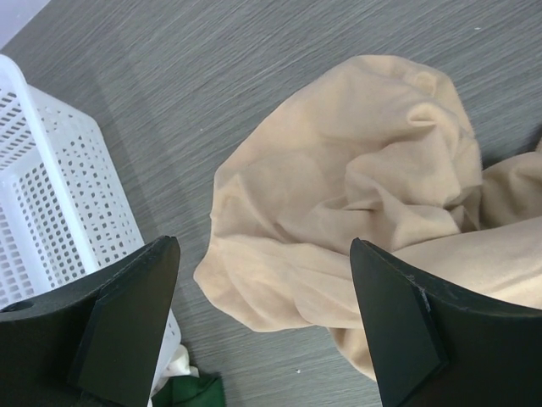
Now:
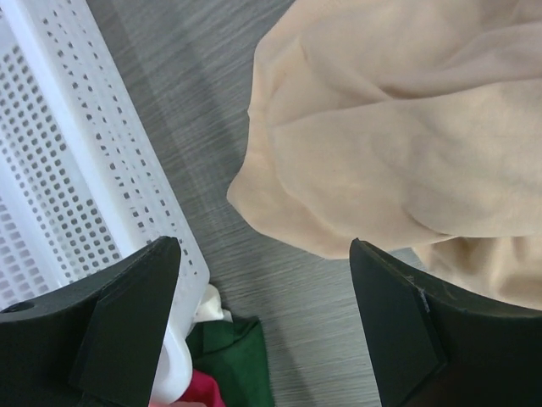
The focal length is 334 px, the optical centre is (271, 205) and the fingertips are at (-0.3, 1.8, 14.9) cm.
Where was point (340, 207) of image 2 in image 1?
[260, 295]
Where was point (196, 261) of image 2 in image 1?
[172, 324]
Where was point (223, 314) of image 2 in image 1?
[190, 370]
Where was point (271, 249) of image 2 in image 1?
[228, 318]
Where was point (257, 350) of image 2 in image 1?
[216, 402]
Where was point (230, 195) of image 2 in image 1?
[196, 276]
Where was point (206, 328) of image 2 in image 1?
[175, 382]
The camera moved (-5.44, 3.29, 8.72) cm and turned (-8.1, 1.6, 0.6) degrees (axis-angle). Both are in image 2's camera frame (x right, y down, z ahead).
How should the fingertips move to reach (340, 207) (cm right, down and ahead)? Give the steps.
Match in image 1: (260, 295)
Lens distortion: small
With the camera's turn undone = (260, 295) rotated by (8.1, -1.6, -0.6) degrees = (252, 246)
Disparity in x = 252 − 340 = -88 px
Pixels from centre = 252 − 271 = -19 px
Depth = (focal length × move right − pixels from centre × move ahead) / disparity = (334 × (-5.44) − (-19) × 8.72) / (-88) = (-1816.96 − (-165.68)) / (-88) = -1651.28 / (-88) = 18.8 cm
Right of the camera = (x − centre x) × depth / focal length = (340 − 271) × 18.8 / 334 = 3.9 cm
Down from the camera = (y − centre y) × depth / focal length = (207 − 205) × 18.8 / 334 = 0.1 cm
From the fingertips = (right, down, depth) − fingertips = (3.9, 0.1, 18.8) − (-0.3, 1.8, 14.9) = (4.2, -1.7, 3.9) cm
Between the fingers? no
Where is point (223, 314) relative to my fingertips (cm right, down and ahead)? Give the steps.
Match in image 1: (190, 370)
Lens distortion: small
With the camera's turn undone = (190, 370) rotated by (8.1, -1.6, -0.6) degrees = (186, 316)
Disparity in x = 186 − 223 = -37 px
Pixels from centre = 186 − 271 = -85 px
Depth = (focal length × move right − pixels from centre × move ahead) / disparity = (334 × (-5.44) − (-85) × 8.72) / (-37) = (-1816.96 − (-741.2)) / (-37) = -1075.76 / (-37) = 29.1 cm
Right of the camera = (x − centre x) × depth / focal length = (223 − 271) × 29.1 / 334 = -4.2 cm
Down from the camera = (y − centre y) × depth / focal length = (314 − 205) × 29.1 / 334 = 9.5 cm
From the fingertips = (right, down, depth) − fingertips = (-4.2, 9.5, 29.1) − (-0.3, 1.8, 14.9) = (-3.9, 7.7, 14.2) cm
Between the fingers? no
